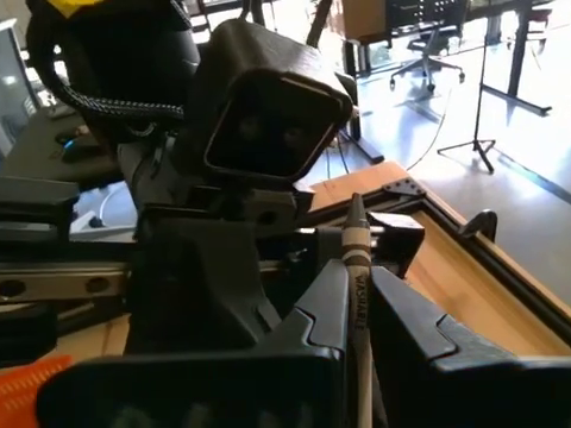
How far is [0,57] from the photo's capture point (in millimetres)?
1507

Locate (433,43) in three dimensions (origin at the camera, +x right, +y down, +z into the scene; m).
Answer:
(1.348, -1.555, 3.379)

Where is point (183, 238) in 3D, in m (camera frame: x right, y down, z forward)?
(-0.030, 0.007, 0.119)

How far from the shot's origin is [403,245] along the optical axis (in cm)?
19.2

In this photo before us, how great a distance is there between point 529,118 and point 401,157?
1.094m

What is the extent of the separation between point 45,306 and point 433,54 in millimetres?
3915

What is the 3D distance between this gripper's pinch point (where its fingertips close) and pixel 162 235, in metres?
0.062

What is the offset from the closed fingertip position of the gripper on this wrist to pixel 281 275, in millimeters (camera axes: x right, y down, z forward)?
(-24, 7, 55)

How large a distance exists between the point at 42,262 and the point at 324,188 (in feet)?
2.217

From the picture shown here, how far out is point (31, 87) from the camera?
5.452 feet

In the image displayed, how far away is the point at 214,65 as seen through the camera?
5.45 inches

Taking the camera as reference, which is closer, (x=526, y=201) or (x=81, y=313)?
(x=81, y=313)

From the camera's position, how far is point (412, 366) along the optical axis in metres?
0.064

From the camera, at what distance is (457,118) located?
9.297ft

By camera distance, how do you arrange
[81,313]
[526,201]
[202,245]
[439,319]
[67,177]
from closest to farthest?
[439,319] → [202,245] → [81,313] → [67,177] → [526,201]

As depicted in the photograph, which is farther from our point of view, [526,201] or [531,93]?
[531,93]

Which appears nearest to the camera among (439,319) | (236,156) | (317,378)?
(317,378)

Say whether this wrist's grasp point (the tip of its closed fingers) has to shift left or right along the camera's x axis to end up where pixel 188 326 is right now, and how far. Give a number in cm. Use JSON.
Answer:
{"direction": "left", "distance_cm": 5.3}

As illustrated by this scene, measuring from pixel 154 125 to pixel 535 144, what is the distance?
2797mm

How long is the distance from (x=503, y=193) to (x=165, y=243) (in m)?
2.278

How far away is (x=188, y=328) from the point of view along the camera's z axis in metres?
0.127

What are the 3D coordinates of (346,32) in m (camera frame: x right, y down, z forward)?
(0.349, -1.025, 2.153)

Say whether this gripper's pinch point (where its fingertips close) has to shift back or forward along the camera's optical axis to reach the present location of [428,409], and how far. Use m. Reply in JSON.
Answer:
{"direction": "back", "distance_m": 0.050}

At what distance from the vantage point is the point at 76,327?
0.597 meters

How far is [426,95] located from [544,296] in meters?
3.166

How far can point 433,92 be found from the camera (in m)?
3.309
